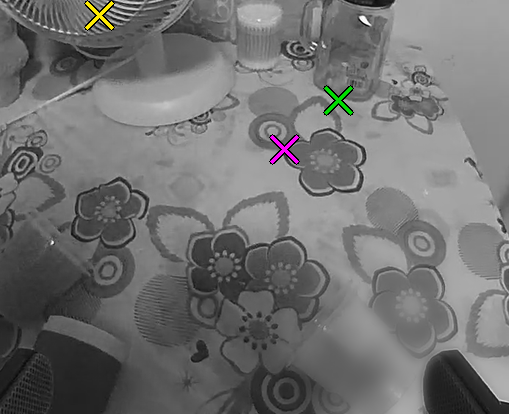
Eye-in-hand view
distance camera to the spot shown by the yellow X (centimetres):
33.9
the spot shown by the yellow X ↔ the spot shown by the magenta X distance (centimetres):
22.8
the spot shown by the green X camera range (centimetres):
52.0
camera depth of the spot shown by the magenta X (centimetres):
46.7
